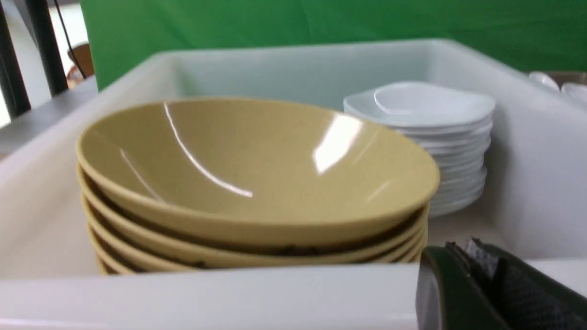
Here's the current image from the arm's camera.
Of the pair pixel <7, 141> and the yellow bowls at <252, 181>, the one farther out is pixel <7, 141>.
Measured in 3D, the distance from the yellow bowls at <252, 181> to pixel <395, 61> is 323 millimetres.
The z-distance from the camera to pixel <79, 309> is 149 millimetres.
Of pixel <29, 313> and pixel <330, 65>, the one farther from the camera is pixel <330, 65>.
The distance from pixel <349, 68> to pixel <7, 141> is 538 millimetres.
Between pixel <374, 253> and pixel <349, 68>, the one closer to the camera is pixel <374, 253>.
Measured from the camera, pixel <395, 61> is 588 millimetres away.
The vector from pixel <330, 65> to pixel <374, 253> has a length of 418 millimetres.
